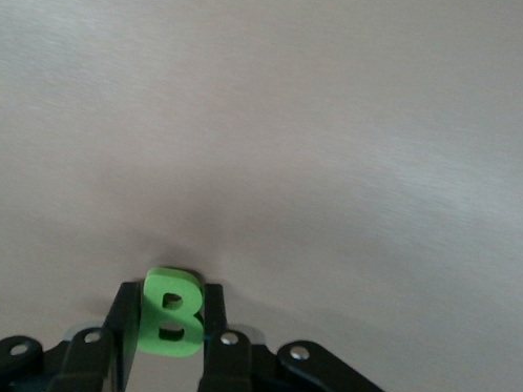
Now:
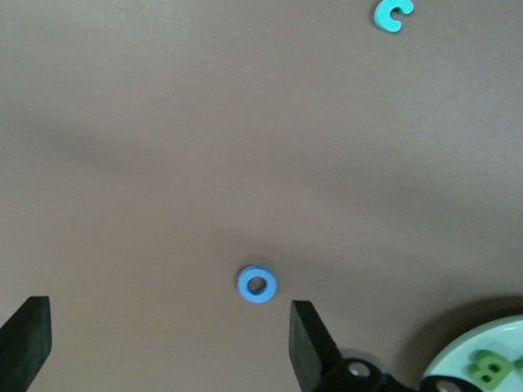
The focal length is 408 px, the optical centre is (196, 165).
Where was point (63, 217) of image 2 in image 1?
out of view
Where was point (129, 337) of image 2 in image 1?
out of view
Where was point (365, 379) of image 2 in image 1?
on the gripper
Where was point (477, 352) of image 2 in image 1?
out of view
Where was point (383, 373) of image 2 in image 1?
on the gripper
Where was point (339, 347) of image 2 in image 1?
on the gripper
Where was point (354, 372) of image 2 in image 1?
on the gripper
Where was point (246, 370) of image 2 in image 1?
out of view
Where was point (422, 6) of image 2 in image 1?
out of view
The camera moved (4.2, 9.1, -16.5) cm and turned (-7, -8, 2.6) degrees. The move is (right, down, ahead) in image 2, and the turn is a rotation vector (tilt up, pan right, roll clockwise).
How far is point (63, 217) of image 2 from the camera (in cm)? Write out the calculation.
Match in image 1: out of view, so can't triangulate
Depth by eye ≈ 37.1 cm
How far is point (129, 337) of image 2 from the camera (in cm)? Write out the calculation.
Match in image 1: out of view, so can't triangulate
Depth by eye ≈ 39.1 cm
